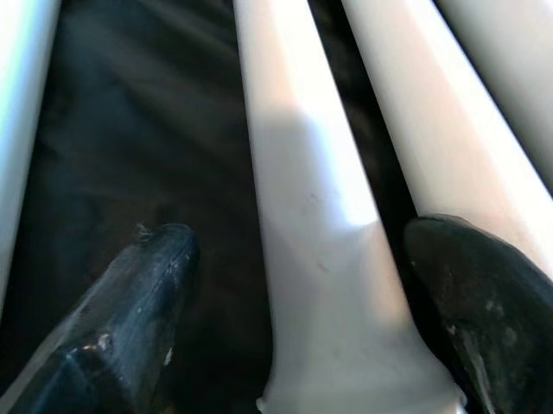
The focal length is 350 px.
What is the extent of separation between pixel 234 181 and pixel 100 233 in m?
0.05

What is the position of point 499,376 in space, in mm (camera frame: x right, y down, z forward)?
(40, 31, 62)

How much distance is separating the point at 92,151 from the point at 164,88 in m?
0.04

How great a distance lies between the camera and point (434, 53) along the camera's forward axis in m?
0.12

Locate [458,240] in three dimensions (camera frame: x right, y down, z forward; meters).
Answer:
(0.041, 0.009, 0.078)

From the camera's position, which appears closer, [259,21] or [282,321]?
[282,321]

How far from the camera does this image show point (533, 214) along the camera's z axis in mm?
87

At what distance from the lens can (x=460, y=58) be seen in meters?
0.12

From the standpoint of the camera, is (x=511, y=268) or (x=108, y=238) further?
(x=108, y=238)

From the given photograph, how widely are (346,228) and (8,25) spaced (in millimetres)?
137

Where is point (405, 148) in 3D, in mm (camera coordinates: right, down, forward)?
(43, -18, 117)

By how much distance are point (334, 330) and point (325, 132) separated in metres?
0.06

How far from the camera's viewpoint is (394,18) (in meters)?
0.13

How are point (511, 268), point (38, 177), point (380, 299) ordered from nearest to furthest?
point (511, 268) → point (380, 299) → point (38, 177)

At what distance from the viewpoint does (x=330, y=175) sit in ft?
0.33

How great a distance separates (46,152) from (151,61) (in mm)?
59

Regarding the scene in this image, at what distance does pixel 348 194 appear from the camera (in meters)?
0.10

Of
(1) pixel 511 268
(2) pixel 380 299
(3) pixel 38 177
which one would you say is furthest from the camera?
(3) pixel 38 177

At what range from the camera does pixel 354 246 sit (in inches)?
3.70

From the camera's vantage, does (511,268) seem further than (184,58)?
No

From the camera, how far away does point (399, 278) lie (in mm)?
97

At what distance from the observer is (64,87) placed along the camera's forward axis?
0.15m
